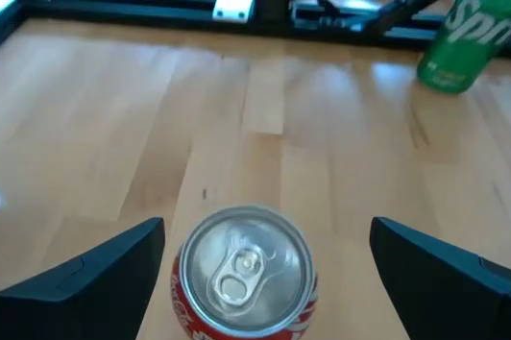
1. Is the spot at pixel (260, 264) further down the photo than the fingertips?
yes
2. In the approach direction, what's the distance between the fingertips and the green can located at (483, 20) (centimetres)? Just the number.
24.5
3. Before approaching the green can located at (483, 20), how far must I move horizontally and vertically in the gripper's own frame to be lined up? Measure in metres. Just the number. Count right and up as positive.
[0.236, 0.096]
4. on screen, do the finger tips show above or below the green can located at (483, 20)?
below
